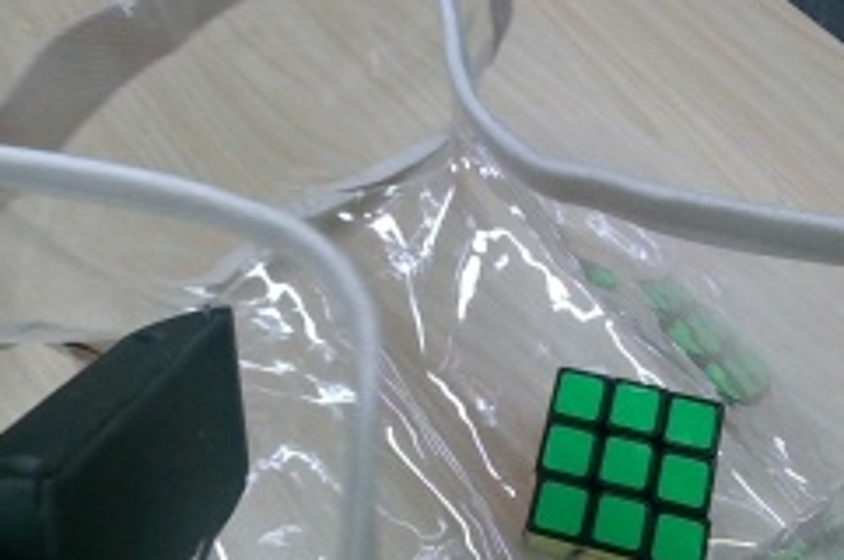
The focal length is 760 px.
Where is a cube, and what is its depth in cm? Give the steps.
Pixel: (628, 456)
Edge pixels: (541, 461), (709, 494)
Span in the image = sqrt((709 - 541)^2 + (494 - 461)^2) = 171 px
True span: about 5.4 cm
Distance from the camera = focal length * true span / span in the image = 760 * 5.4 / 171 = 24.0 cm
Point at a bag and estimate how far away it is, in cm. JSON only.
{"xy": [436, 260], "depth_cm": 33.6}
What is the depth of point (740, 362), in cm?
32.1
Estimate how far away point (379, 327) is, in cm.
32.2
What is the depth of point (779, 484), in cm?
30.0
